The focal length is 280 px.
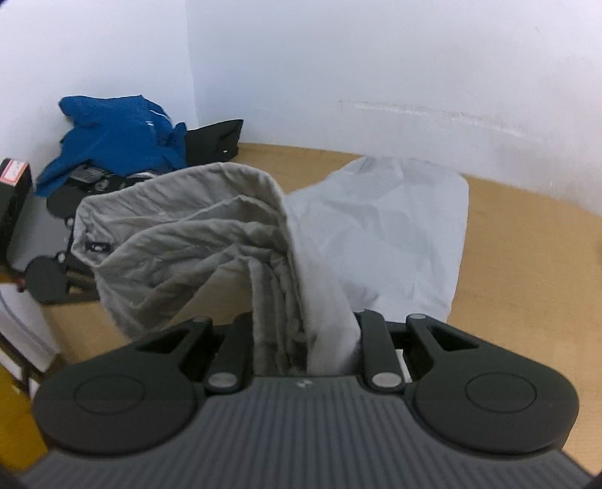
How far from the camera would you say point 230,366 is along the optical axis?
0.230 feet

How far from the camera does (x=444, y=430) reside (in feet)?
0.14

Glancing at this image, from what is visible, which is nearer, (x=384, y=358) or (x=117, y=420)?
(x=117, y=420)

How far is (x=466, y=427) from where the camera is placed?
0.04 m

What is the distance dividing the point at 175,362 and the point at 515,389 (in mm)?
89

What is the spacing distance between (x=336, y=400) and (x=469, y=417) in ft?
0.10

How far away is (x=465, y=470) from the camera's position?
0.110 feet

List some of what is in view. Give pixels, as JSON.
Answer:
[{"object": "wooden table", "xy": [527, 263]}, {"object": "blue garment", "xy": [112, 138]}, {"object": "red label", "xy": [13, 172]}]

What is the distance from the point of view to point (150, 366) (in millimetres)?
62

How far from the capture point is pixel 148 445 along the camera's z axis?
0.04 metres

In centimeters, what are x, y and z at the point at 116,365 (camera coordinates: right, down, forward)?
(-5.2, 2.8, 5.9)

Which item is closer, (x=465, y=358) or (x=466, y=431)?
(x=466, y=431)

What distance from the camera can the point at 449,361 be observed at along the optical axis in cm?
6.5

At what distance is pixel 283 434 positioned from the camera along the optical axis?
0.05m

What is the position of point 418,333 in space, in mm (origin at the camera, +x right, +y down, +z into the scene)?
(37, 24, 85)

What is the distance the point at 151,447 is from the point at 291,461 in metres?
0.03

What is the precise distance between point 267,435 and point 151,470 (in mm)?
24

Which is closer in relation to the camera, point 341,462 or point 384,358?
point 341,462
